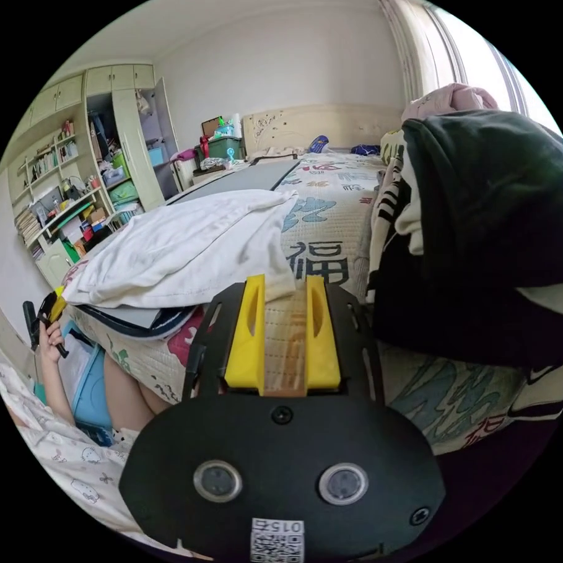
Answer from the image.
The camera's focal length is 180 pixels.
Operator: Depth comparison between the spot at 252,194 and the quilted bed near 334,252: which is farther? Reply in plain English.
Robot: Looking at the spot at 252,194 and the quilted bed near 334,252, the one further back is the spot at 252,194.
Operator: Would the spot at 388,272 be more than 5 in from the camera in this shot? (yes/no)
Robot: Yes.
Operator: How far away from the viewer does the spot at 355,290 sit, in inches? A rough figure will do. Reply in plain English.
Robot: In camera coordinates, the spot at 355,290 has a depth of 12 in.
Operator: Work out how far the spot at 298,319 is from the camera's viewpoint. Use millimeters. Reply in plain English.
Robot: The spot at 298,319 is at a depth of 299 mm.
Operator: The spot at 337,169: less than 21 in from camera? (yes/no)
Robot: No.
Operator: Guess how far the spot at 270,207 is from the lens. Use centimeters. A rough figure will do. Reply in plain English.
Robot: The depth of the spot at 270,207 is 64 cm.
